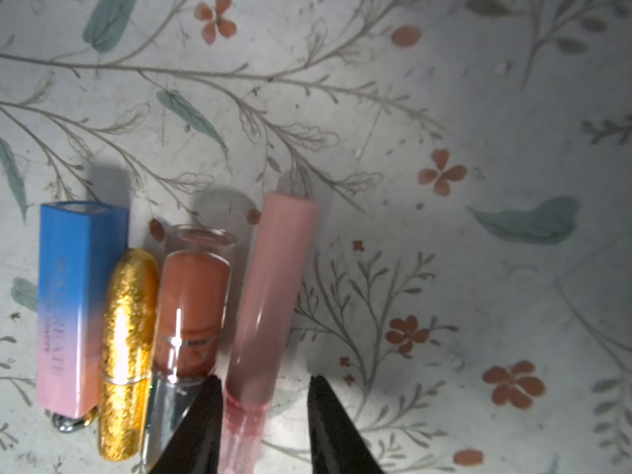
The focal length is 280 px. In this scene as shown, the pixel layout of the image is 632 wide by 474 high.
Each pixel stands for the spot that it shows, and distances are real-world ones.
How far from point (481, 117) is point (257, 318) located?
0.278 feet

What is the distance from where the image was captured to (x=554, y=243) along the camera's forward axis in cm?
9.6

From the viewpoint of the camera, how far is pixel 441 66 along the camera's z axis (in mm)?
87

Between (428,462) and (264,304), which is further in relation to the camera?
(428,462)

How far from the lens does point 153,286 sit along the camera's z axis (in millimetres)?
85

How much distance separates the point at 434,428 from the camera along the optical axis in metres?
0.106

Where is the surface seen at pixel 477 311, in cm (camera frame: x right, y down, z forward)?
(4.9, 2.2, 9.9)

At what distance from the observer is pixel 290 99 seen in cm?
8.9

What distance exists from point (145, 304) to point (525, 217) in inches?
4.66

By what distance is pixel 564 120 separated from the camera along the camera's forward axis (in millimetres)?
90

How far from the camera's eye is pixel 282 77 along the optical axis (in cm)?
8.8

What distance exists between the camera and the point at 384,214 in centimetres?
9.4

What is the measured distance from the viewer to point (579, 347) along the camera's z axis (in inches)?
3.97

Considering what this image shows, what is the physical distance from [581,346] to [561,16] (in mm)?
87

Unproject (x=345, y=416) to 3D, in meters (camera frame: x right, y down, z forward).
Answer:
(0.007, 0.044, 0.077)

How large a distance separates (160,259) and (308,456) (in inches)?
3.46

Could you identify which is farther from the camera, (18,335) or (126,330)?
(18,335)

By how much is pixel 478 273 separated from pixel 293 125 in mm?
72

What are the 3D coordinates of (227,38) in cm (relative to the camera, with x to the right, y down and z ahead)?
(-2.8, -5.9, 8.6)

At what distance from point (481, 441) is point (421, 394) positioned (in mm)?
24
